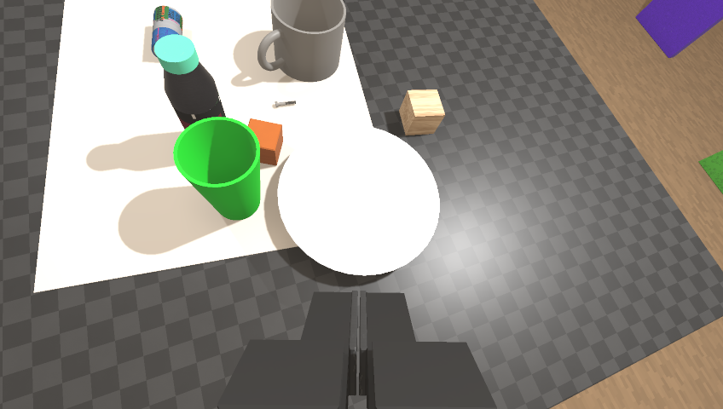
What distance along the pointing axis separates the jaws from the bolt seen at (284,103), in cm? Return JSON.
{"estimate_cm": 34.7}
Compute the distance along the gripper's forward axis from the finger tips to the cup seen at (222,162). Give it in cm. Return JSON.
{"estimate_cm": 24.0}
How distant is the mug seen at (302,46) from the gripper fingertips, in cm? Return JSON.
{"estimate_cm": 37.3}
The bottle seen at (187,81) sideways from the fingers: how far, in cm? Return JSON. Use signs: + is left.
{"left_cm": 14.7}
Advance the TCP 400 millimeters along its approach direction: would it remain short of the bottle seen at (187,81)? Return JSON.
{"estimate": false}
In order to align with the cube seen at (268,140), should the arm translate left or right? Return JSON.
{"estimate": "left"}
